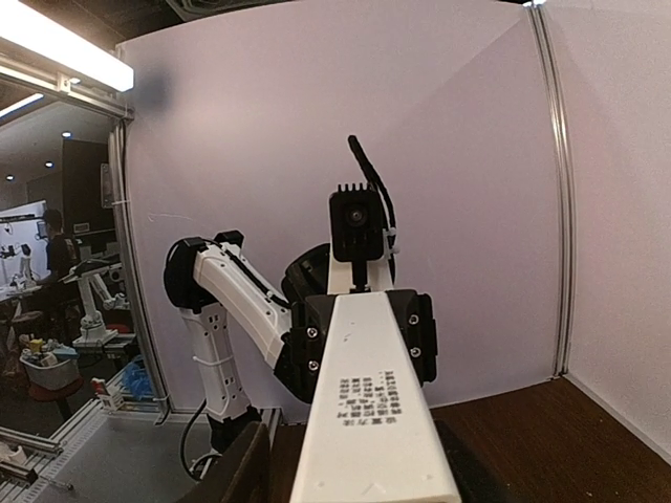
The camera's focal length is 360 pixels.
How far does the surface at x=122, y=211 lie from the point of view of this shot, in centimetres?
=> Estimated at 69.3 cm.
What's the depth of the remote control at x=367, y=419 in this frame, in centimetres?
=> 7.2 cm.
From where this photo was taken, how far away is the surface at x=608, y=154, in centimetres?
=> Roughly 56.2 cm from the viewpoint.
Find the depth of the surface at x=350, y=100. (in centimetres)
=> 68.8 cm, roughly.
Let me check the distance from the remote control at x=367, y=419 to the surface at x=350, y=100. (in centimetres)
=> Roughly 70.5 cm.
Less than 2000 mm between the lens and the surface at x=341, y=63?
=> yep
